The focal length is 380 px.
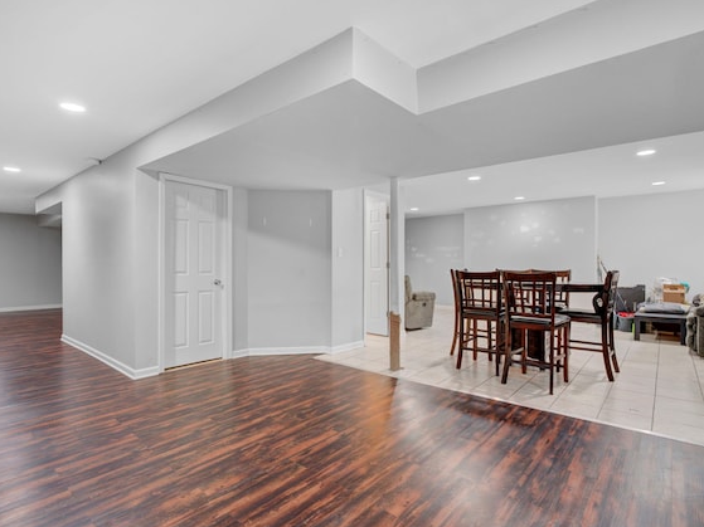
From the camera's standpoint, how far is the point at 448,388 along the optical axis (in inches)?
137

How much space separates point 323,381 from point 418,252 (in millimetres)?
7186

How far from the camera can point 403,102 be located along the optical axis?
2.30 m

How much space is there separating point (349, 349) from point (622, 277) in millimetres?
6162

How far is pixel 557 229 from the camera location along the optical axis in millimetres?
7640

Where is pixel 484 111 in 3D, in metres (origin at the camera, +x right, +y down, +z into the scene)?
(0.81, -0.94, 2.37)

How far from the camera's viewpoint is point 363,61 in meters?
2.01

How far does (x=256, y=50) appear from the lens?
2177 mm

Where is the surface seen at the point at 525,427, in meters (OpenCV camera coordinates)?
(1.20, 1.14, 2.66)

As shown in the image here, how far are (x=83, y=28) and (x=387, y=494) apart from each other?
9.26ft

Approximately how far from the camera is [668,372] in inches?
152

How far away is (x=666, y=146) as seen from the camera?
4.20 meters

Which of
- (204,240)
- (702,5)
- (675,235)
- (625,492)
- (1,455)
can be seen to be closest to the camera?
(702,5)

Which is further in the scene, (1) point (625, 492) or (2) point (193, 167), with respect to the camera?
(2) point (193, 167)

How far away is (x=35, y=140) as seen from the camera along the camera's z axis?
3.68m

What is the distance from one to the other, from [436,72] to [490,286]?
2274mm

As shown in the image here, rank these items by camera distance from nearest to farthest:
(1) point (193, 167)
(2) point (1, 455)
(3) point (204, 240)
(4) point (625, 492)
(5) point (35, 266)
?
(4) point (625, 492)
(2) point (1, 455)
(1) point (193, 167)
(3) point (204, 240)
(5) point (35, 266)

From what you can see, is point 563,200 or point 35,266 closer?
point 563,200

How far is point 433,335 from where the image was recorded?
236 inches

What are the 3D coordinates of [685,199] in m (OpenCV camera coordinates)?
(6.17, -1.19, 7.13)

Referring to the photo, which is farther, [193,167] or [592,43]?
[193,167]

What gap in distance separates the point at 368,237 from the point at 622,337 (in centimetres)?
398

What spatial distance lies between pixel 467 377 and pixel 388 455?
1757 mm
